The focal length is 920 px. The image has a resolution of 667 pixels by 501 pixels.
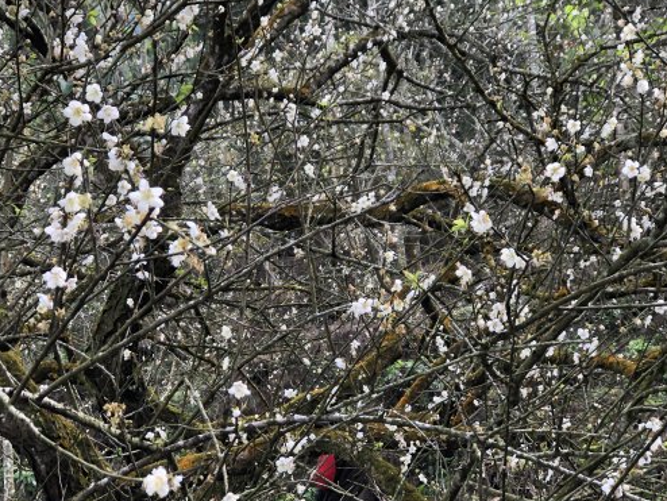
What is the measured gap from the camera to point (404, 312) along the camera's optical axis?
3.71 meters

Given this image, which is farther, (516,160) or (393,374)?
(393,374)

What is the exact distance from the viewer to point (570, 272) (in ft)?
16.6

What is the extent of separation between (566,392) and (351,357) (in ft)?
4.40

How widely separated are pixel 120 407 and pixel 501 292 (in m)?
2.01

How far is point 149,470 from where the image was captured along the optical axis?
3.89 meters

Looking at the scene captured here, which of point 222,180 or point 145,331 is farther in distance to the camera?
point 222,180

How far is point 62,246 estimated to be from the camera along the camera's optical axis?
2556 millimetres

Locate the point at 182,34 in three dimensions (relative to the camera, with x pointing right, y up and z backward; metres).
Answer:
(-0.71, 1.03, -4.37)

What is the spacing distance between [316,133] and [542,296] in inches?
52.9

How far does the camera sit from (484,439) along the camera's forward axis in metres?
2.60

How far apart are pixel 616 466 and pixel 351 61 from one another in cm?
292

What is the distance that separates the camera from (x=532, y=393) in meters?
5.12

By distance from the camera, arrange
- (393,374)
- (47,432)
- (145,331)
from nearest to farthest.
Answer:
(145,331), (47,432), (393,374)

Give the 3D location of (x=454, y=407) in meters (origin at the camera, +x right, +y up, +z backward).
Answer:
(0.62, -0.80, -4.72)

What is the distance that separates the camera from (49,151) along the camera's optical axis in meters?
3.96

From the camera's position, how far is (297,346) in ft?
13.2

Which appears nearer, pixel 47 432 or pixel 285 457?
pixel 285 457

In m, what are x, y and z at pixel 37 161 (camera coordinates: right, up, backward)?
(-1.39, 0.42, -4.30)

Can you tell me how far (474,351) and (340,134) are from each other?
4.73 metres

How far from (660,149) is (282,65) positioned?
3.30 meters

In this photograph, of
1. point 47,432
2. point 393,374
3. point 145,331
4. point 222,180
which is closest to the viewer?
point 145,331

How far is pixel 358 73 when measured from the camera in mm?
6088
